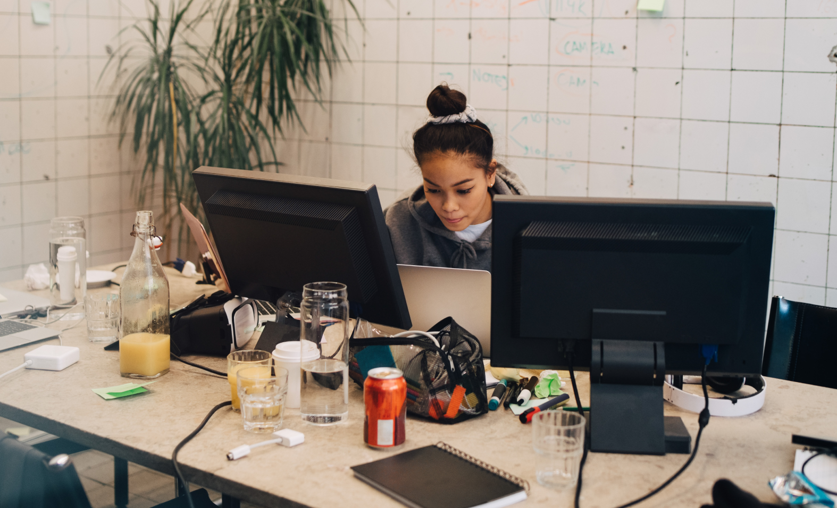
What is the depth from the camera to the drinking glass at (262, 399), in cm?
121.1
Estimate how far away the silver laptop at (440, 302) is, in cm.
150.5
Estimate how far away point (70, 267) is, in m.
1.917
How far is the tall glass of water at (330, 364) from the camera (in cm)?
126.9
